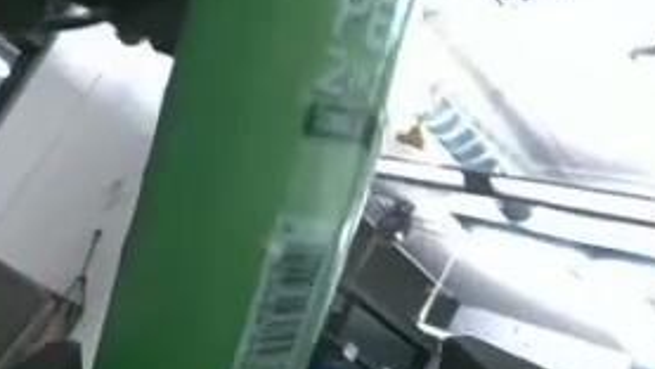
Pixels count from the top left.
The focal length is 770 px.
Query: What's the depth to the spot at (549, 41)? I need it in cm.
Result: About 301.2cm.
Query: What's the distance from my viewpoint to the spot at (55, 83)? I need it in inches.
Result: About 183.9in.
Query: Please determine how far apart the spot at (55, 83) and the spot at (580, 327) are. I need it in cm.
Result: About 380.8cm.
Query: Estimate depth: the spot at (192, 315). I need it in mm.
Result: About 96mm.
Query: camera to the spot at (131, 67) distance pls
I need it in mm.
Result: About 4919mm.
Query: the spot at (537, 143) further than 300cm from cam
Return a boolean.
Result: True
